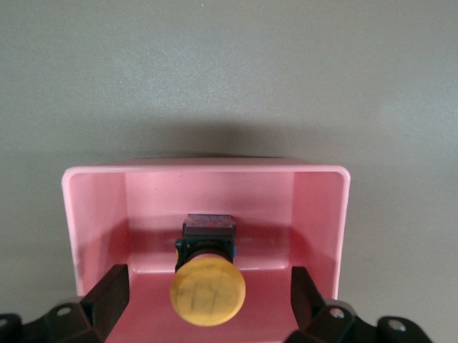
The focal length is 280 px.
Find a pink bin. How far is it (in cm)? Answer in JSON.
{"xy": [127, 207], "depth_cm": 20.4}
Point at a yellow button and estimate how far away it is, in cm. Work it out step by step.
Location: (207, 289)
Opposite edges: (170, 291), (245, 291)
Size in pixels = 245 - 170 = 75 px
Actual size ≈ 3.7 cm
Depth = focal length * actual size / size in pixels = 280 * 3.7 / 75 = 13.8 cm
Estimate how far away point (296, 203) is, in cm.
20.7
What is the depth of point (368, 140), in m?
0.211
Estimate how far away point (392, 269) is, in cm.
23.7
